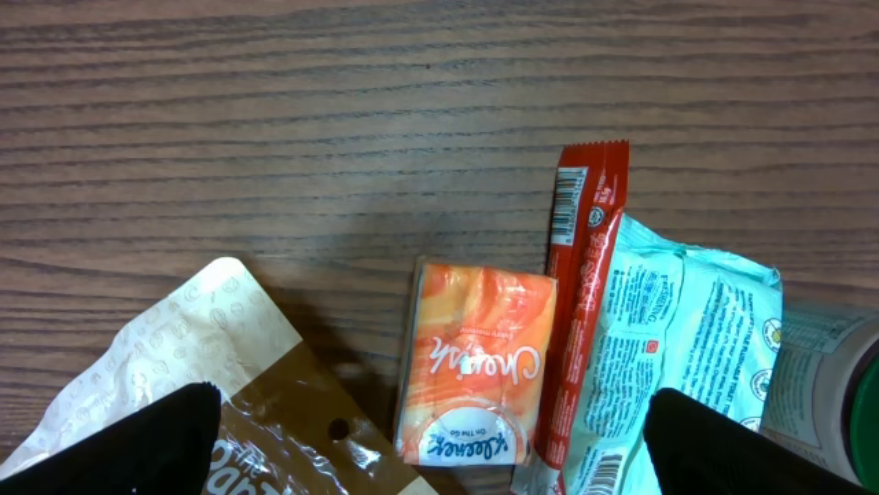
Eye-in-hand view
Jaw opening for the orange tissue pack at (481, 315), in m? Close to 0.051 m.
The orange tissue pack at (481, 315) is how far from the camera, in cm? Maybe 16.2 cm.
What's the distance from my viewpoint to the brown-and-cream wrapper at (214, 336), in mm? 161 mm.
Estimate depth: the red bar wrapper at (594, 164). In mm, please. Its depth is about 173 mm.
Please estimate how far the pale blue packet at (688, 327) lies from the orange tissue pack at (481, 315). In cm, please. Just about 8.2 cm.
